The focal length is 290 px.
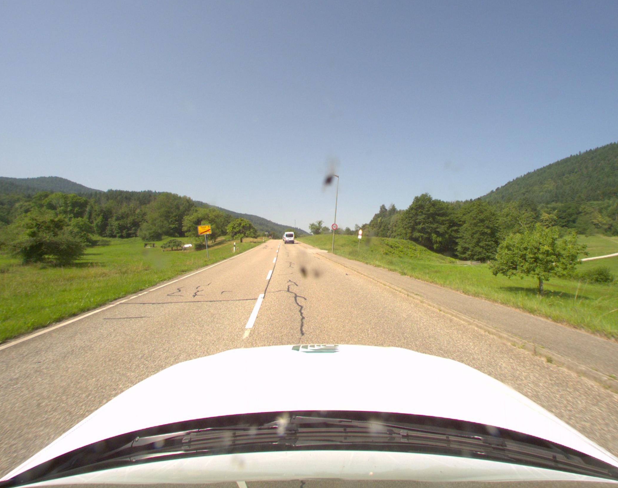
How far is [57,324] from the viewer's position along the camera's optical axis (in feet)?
18.0

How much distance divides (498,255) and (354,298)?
65.2ft

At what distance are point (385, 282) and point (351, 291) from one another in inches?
61.8

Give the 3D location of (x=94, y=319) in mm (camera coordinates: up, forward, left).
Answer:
(-1466, 5735, 4206)

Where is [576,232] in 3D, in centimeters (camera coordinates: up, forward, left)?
(79, 1964, -1847)

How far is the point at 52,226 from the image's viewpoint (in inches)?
1732

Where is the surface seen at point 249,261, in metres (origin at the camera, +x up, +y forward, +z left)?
(-1.13, 19.07, 3.89)

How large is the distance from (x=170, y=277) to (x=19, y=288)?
14.0 ft

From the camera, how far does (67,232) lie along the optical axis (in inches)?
1703

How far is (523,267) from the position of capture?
64.9 feet

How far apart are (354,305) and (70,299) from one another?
740cm

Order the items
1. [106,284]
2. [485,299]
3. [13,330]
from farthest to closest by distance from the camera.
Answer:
[106,284] → [485,299] → [13,330]

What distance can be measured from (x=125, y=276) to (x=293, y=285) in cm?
711

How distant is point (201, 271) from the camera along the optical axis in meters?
14.0

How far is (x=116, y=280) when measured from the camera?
10.6m

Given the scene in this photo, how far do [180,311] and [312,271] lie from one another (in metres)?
7.39

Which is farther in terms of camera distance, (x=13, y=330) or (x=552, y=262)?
(x=552, y=262)

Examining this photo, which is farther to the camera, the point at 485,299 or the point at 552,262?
the point at 552,262

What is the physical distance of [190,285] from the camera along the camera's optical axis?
9715 millimetres

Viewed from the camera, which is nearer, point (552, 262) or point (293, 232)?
point (552, 262)

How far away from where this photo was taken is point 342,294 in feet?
25.1

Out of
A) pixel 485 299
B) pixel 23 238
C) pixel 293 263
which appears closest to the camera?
pixel 485 299

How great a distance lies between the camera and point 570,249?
62.5 feet
